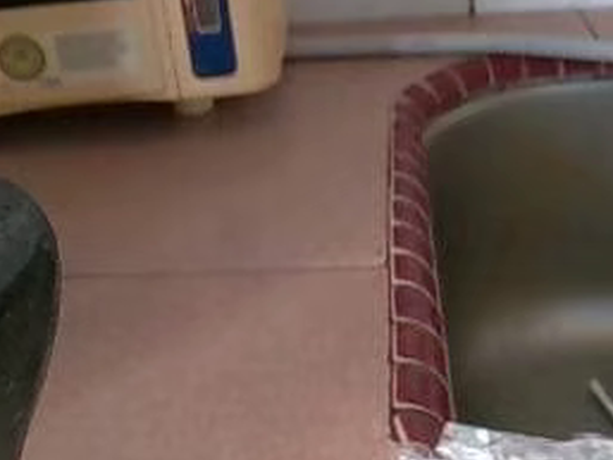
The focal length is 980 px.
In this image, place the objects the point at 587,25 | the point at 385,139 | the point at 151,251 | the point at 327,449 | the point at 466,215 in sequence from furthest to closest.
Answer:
the point at 587,25 > the point at 466,215 > the point at 385,139 > the point at 151,251 > the point at 327,449

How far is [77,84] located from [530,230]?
0.228 metres

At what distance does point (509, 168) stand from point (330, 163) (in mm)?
115

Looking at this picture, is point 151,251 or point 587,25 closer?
point 151,251

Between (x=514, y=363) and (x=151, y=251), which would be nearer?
(x=151, y=251)

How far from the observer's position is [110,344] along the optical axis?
0.281 metres

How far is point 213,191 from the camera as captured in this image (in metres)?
0.366

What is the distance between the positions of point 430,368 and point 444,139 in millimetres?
184

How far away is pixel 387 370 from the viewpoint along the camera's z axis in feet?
0.863

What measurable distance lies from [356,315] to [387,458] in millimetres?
63

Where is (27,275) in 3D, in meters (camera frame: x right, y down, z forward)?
(-0.026, 0.004, 0.088)

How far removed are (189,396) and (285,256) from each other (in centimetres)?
7.6

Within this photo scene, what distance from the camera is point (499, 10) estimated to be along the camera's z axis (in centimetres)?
52.9

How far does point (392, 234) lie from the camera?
0.325 m

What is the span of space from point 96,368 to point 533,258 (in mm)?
271

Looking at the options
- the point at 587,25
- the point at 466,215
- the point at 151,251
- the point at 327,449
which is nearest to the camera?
the point at 327,449

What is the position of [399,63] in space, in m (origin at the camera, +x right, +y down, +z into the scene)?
(0.046, -0.082, 0.473)

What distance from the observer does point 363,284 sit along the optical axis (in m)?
0.302

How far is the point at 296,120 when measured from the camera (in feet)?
1.378

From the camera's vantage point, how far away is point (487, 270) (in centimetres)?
46.6

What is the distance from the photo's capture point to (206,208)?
0.354 meters

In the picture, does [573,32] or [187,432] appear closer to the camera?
[187,432]

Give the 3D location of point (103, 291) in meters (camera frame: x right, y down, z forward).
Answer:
(-0.064, 0.020, 0.307)
